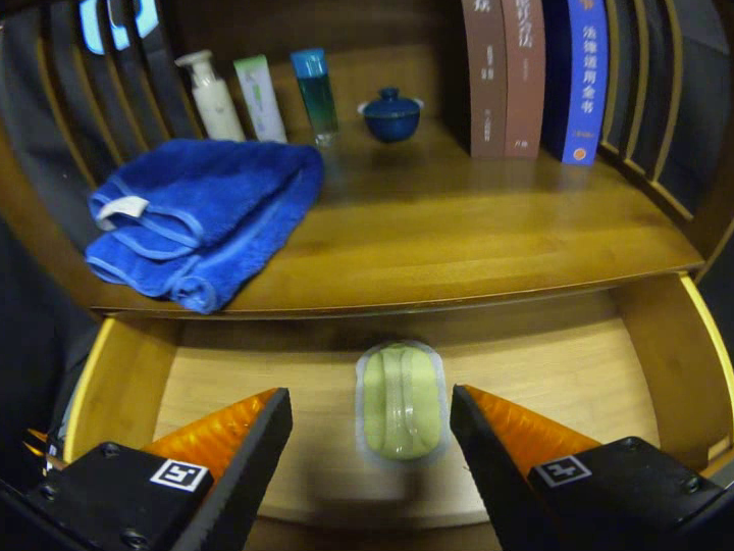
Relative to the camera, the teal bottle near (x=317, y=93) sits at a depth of 12.4 in.
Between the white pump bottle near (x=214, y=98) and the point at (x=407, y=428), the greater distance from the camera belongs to the white pump bottle near (x=214, y=98).
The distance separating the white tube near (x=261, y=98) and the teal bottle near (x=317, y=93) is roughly 2.6 in.
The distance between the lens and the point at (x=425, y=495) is 7.9 in.
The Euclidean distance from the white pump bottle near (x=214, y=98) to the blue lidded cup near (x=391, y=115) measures 8.3 in.
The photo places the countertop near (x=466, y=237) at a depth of 8.9 in.
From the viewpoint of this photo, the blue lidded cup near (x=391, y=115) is 12.2 in away.
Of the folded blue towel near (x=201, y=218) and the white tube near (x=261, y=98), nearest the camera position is the folded blue towel.
